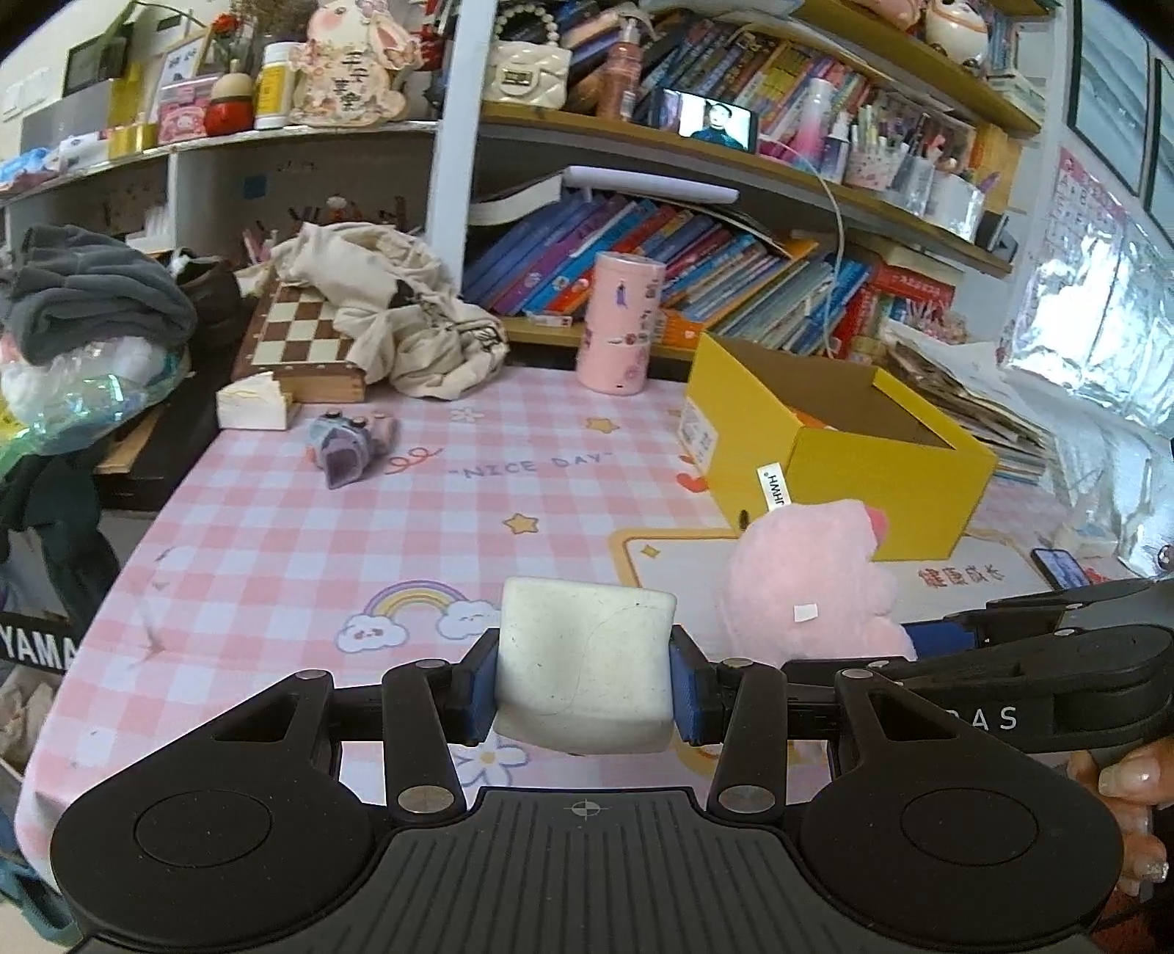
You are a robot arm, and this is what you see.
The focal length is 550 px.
Q: Tell me: the open yellow cardboard box or the small white carton, which is nearer the camera?
A: The open yellow cardboard box.
Q: When you look at this picture and think about how far things are from the camera, which would you say is nearer, the wooden chessboard case or the pink checked desk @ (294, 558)?
A: The pink checked desk.
Q: Can you estimate how far the small grey-purple toy @ (345, 445) is from the tall pink printed canister @ (621, 323)?
A: 344mm.
Q: Depth check: which is nearer the camera, the bookshelf or the small grey-purple toy?
A: The small grey-purple toy.
